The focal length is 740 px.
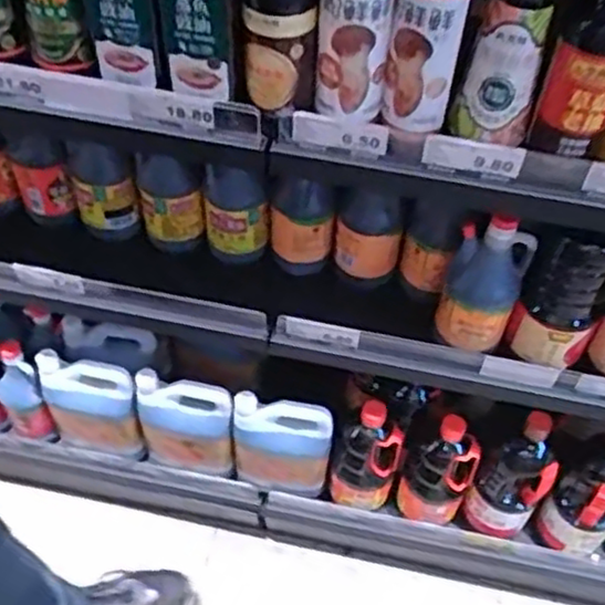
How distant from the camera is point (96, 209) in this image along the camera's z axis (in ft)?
3.246

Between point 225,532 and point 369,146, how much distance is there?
2.760ft

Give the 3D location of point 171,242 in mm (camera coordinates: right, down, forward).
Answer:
(-177, -80, 1009)

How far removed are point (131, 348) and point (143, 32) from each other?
0.592m

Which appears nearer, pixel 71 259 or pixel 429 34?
pixel 429 34

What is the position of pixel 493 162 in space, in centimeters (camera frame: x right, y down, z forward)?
(17.7, -12.9, 68.0)

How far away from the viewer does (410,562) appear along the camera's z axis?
1.222 metres

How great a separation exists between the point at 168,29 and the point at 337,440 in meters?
0.632

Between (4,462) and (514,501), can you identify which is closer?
(514,501)

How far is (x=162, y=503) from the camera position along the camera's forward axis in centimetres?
127.9

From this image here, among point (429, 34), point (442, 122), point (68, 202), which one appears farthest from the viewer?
point (68, 202)

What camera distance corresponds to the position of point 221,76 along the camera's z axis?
26.90 inches

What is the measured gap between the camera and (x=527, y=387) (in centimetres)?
90.7

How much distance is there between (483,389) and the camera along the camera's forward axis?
928 millimetres

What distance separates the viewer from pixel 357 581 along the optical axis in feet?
4.065

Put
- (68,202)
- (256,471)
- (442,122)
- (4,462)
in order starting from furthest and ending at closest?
(4,462), (256,471), (68,202), (442,122)

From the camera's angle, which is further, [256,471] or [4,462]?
[4,462]

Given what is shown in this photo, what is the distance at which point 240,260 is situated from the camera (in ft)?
3.316

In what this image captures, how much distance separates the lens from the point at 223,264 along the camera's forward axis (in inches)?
39.88

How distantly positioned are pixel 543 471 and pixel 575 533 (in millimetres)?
163

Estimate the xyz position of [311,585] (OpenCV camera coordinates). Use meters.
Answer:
(0.015, 0.483, 1.241)

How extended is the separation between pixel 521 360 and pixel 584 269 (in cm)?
15.2

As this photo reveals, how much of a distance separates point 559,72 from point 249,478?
78.3cm
